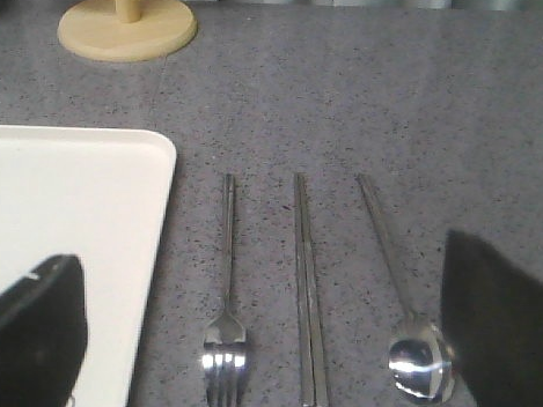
- Would a leftward sideways sweep of the gripper, in the camera's view, be the direction that could clip the shiny metal spoon at pixel (420, 357)?
- No.
- Shifting the gripper to the camera's left: is that moving closer to the shiny metal spoon at pixel (420, 357)?
- No.
